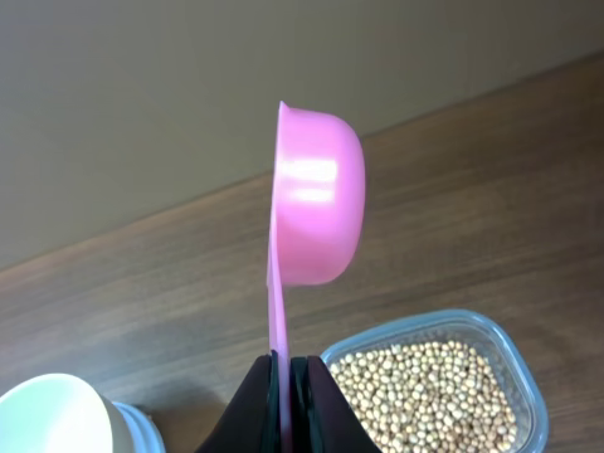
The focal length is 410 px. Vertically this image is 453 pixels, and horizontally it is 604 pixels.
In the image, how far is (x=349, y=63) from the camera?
0.470m

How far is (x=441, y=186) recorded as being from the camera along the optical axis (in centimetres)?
48.2

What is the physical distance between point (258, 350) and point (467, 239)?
250 mm

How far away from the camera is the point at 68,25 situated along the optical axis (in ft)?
1.223

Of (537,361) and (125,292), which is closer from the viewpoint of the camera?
(537,361)

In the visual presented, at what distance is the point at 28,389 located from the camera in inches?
14.19

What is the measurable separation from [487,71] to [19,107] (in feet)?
1.807

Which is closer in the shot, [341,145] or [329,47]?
[341,145]

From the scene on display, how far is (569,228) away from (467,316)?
0.182 m

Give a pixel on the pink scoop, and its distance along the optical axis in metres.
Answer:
(317, 189), 0.112 metres

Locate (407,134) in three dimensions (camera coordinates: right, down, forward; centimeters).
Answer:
(13.8, -12.2, 54.2)

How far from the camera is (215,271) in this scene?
0.503 m

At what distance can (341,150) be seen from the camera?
4.60 inches

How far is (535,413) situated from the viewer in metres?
0.275

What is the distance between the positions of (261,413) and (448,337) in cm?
31.1

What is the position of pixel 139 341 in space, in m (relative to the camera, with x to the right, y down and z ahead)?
(-0.194, 0.137, 0.477)

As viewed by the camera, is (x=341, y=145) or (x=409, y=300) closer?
(x=341, y=145)

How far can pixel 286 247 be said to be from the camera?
115 mm
